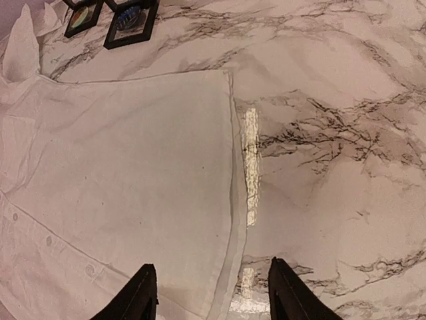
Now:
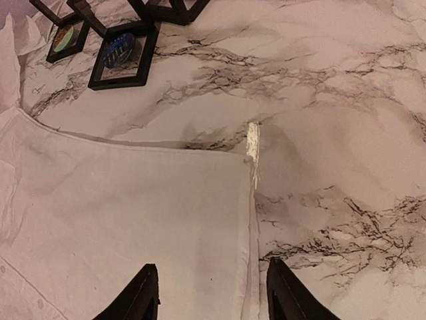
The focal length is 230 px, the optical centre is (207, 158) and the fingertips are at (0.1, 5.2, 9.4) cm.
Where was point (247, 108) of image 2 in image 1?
[226, 44]
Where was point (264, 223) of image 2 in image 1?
[243, 120]
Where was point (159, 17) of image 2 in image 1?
out of view
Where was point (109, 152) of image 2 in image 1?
[121, 87]
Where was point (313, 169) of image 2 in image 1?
[278, 79]
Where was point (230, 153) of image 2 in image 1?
[213, 70]
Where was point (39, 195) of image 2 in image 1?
[58, 132]
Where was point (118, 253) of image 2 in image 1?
[125, 163]
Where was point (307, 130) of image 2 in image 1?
[272, 54]
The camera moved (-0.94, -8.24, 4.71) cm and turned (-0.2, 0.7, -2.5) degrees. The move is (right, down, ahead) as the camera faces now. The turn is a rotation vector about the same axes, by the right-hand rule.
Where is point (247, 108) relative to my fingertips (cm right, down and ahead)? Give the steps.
In image 1: (226, 44)
Lens distortion: too large to triangulate
Estimated depth: about 18.0 cm
Right of the camera: about 3.3 cm
Down from the camera: about -4.0 cm
Offset = (right, down, depth) - fingertips = (3.3, -4.0, 18.0) - (0.1, 5.2, 9.4) = (3.2, -9.2, 8.6) cm
Between the fingers? no
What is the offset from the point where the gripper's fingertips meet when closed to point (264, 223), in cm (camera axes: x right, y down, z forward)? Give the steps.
In image 1: (243, 120)
Lens distortion: small
Without the rotation = (243, 120) rotated by (0.2, -0.7, 2.5) degrees = (242, 121)
Shift in y = 121 - 223 = -102 px
Pixels from centre = 121 - 158 = -37 px
Depth = (focal length * move down - pixels from centre * move ahead) / shift = (230 * (-8.24) - (-37) * 4.71) / (-102) = (-1895.2 - (-174.27)) / (-102) = -1720.93 / (-102) = 16.9 cm
Right of the camera: about 4.4 cm
Down from the camera: about 5.1 cm
Offset = (right, down, depth) - fingertips = (4.4, 5.1, 16.9) - (0.1, 5.2, 9.4) = (4.3, -0.1, 7.5) cm
Between the fingers? no
